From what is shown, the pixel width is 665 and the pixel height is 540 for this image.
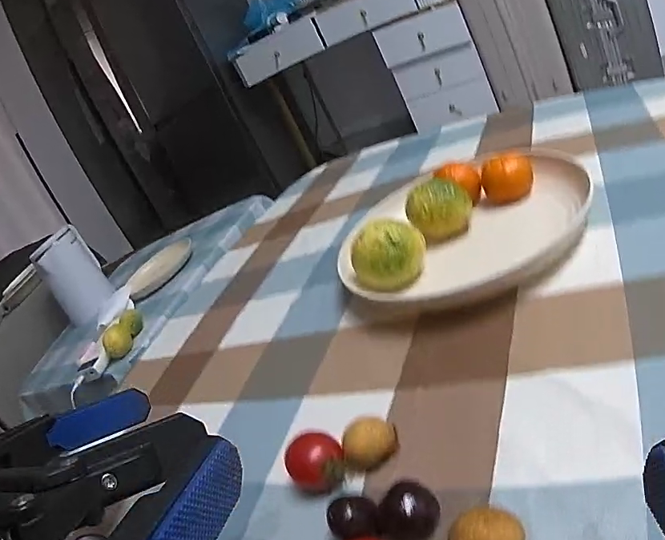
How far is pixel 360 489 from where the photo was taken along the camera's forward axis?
0.733 feet

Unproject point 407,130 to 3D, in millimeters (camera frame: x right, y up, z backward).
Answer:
(339, 672, -2276)

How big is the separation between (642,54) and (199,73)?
183.6 centimetres

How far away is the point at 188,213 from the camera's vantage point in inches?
106.46

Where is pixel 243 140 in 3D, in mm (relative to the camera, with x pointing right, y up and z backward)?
(-425, 593, -2205)

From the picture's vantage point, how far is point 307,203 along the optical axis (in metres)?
0.647

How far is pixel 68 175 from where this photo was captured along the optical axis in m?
2.896

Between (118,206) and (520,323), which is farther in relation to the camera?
(118,206)

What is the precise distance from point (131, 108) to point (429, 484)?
8.673 feet

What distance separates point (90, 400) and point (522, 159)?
803mm

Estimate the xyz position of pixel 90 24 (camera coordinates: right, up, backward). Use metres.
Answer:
(-1.364, 1.303, -2.176)

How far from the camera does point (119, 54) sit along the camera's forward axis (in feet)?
7.083

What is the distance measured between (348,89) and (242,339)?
7.239ft

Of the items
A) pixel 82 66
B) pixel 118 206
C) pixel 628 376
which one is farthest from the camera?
pixel 118 206

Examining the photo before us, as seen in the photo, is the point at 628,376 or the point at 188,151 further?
the point at 188,151

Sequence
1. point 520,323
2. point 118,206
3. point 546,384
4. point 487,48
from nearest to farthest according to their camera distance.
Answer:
point 546,384 → point 520,323 → point 487,48 → point 118,206

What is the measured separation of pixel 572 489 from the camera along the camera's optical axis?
167 mm

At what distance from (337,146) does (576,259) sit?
2.295 meters

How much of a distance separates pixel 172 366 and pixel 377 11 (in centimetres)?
168.7

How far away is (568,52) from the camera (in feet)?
4.995

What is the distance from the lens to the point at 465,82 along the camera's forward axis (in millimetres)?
1757

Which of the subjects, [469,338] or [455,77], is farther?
[455,77]

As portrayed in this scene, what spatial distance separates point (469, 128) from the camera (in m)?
0.607
